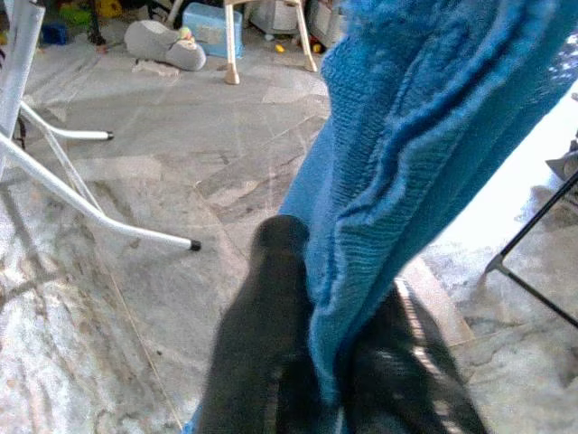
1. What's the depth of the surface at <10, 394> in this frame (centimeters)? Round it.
66
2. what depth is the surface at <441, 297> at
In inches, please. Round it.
40
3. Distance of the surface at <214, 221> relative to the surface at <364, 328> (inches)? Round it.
39
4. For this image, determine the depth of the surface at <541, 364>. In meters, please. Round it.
0.93
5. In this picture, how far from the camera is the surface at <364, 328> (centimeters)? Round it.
6
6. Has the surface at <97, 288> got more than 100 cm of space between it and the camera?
no
